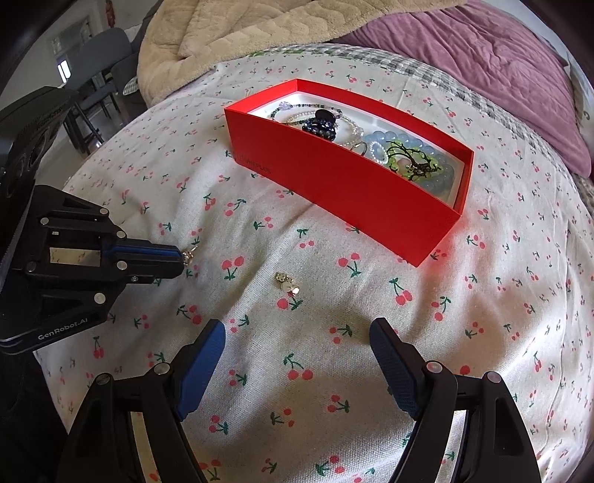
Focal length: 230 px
<question>Verify: the spot at [312, 417] has smaller depth from the camera than the red box located at [334, 193].</question>
<answer>yes</answer>
<question>Which one's further back, the spot at [134, 381] or the dark hair clip located at [320, 121]? Tell me briefly.</question>
<answer>The dark hair clip located at [320, 121] is the more distant one.</answer>
<question>Which one's nearer, the spot at [407, 426] or the spot at [195, 259]? Tell me briefly.</question>
<answer>The spot at [407, 426] is closest.</answer>
<question>how about the spot at [412, 379], is it farther than 1 inch from the camera</question>
<answer>yes</answer>
<question>what depth is the spot at [363, 125] at
No need to be exact. Tell me briefly.</question>
<answer>Estimated at 6 inches.</answer>
<question>Camera distance of the spot at [359, 370]? No need to be exact. Tell me briefly.</question>
<answer>Close to 4 inches.</answer>
